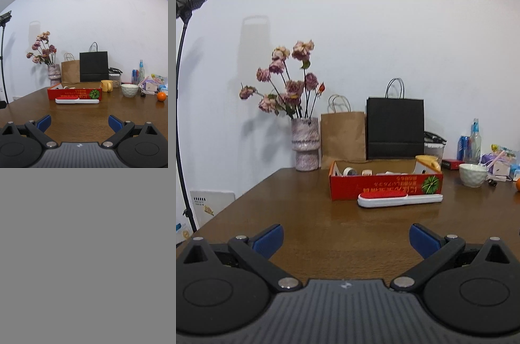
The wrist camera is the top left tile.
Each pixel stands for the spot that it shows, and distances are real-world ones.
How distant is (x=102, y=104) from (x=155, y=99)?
37.2cm

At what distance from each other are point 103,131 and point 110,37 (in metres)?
0.885

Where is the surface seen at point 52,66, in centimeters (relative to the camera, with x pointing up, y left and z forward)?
(18.3, 30.7, 91.3)

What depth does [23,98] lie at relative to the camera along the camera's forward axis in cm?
65.8

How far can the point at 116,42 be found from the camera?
2.841ft

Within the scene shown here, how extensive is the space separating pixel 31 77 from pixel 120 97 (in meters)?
1.099

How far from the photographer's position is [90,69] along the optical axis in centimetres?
85.7

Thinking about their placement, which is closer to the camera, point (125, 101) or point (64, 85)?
point (125, 101)

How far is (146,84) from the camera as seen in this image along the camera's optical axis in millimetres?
607

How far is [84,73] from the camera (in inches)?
34.57

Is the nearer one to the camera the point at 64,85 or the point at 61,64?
the point at 64,85

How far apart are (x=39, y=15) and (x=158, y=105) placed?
61.41 inches

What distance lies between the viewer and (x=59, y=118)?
0.363 m

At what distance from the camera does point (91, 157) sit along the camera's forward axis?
1.58 inches

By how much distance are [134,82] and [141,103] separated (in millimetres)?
407

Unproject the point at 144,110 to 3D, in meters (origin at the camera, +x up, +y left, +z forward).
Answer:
(-0.116, -0.285, 0.369)

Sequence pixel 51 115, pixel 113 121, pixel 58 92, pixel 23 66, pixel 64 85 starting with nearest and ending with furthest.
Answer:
1. pixel 113 121
2. pixel 51 115
3. pixel 58 92
4. pixel 64 85
5. pixel 23 66

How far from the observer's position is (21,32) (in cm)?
105.6

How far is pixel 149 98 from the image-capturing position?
0.515 metres

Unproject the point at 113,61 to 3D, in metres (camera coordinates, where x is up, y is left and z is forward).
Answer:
(0.227, -0.290, 0.908)

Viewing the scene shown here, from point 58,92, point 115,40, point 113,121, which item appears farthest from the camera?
point 115,40

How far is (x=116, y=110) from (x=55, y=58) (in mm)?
876

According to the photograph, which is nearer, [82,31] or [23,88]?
[82,31]
